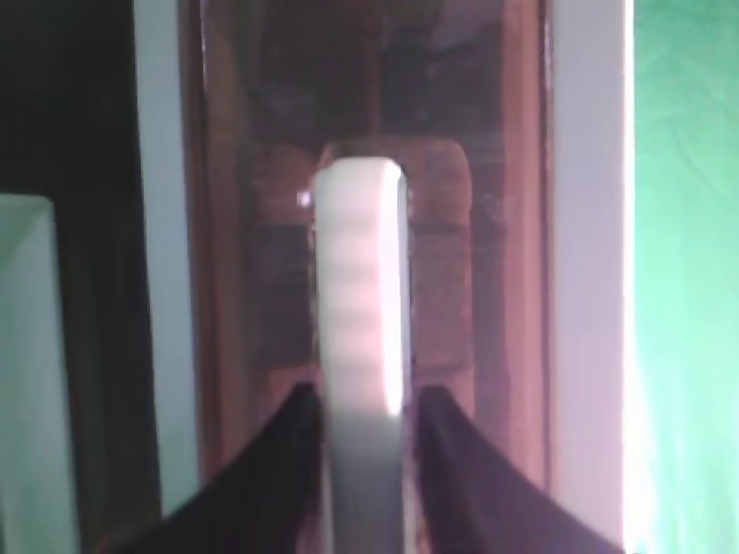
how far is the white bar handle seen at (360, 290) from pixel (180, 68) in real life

~7.9 cm

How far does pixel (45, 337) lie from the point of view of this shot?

About 14.6 cm.

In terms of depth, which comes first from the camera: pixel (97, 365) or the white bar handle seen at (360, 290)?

the white bar handle seen at (360, 290)

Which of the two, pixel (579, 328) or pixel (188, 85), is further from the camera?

Pixel (188, 85), I'd say.

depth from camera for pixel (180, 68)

The camera is 13.6 cm from pixel (180, 68).

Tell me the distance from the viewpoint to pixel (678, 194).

Its depth is about 31.3 cm.

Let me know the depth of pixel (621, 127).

Around 10.9 cm.

